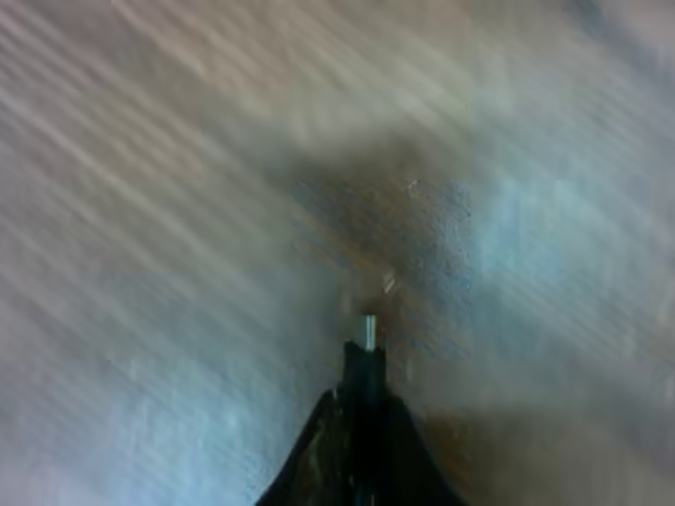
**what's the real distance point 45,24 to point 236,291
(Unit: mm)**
76mm

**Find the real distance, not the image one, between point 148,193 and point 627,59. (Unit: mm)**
110mm

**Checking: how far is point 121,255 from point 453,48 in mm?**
88mm

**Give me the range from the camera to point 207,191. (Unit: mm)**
106mm

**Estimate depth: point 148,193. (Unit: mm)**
108mm

